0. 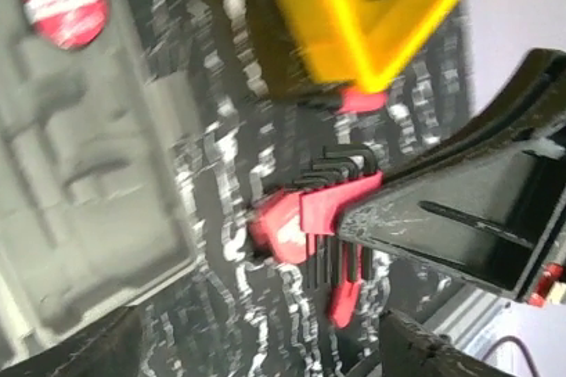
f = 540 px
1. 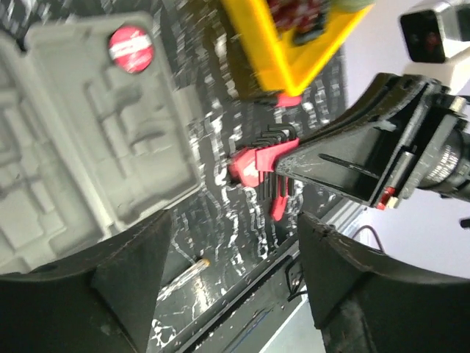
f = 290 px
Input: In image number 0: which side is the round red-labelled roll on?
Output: left
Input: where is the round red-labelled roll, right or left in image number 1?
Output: left
